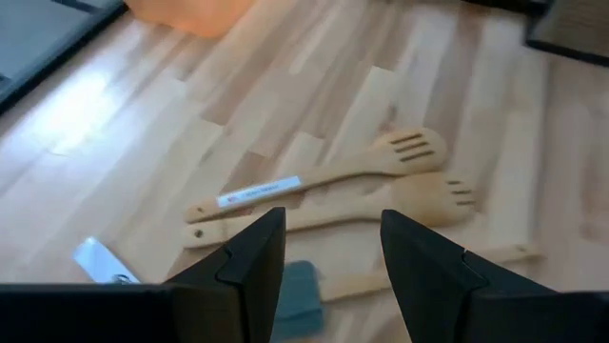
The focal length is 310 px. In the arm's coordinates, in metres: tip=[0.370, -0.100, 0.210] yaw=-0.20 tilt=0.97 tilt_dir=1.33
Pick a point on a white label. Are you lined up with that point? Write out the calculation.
White label: at (257, 191)
Where the gripper would land if lowered straight down: (306, 323)
Error right in the picture ~ -0.052 m
Error up in the picture ~ 0.127 m
Picture right, in the arm's axes = (cos(yaw), sin(yaw)) = (cos(-0.20), sin(-0.20)) = (0.980, -0.199)
Picture up, in the arm's axes = (-sin(yaw), cos(yaw)) = (0.199, 0.980)
Move = error right * picture right + error up * picture up = -0.052 * (0.980, -0.199) + 0.127 * (0.199, 0.980) = (-0.026, 0.135) m
New position = tip + move = (0.370, -0.100) + (-0.026, 0.135) = (0.344, 0.035) m
Length of the move = sqrt((-0.026)**2 + 0.135**2) = 0.137 m
Lined up (within 0.02 m)? 0.137 >= 0.02, so no
